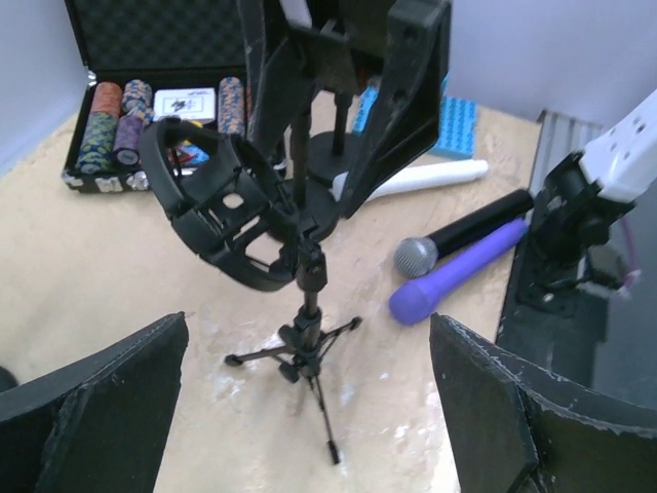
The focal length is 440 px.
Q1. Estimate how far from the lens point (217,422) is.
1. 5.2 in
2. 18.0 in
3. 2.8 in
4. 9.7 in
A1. 2

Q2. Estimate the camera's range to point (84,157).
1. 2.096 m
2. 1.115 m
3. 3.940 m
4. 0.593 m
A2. 4

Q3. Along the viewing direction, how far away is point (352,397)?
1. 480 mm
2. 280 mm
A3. 1

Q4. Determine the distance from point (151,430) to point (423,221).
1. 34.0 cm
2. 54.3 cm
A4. 2

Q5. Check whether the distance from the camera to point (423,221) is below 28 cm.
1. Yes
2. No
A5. 2

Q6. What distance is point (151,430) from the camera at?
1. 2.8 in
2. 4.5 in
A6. 2

